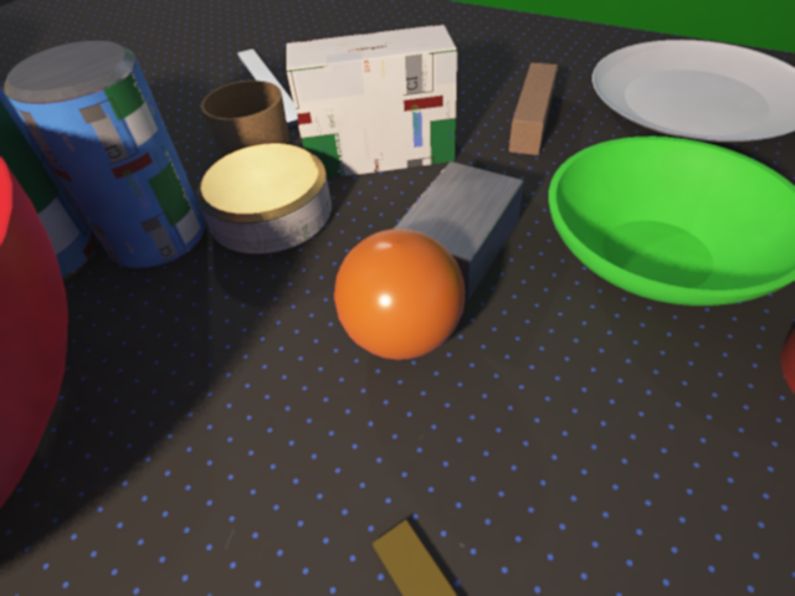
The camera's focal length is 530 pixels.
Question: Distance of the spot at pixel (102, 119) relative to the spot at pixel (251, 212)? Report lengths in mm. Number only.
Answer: 90

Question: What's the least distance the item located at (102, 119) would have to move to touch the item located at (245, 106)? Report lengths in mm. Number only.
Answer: 55

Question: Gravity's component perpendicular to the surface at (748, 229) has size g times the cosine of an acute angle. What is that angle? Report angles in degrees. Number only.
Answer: 42

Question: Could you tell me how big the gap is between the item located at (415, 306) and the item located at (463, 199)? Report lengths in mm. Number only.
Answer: 4

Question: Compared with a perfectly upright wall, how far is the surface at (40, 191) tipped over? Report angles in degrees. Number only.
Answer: 0

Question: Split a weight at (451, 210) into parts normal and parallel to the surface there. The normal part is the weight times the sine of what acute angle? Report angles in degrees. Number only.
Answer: 90

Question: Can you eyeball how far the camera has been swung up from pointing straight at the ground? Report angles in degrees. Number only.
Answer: 42

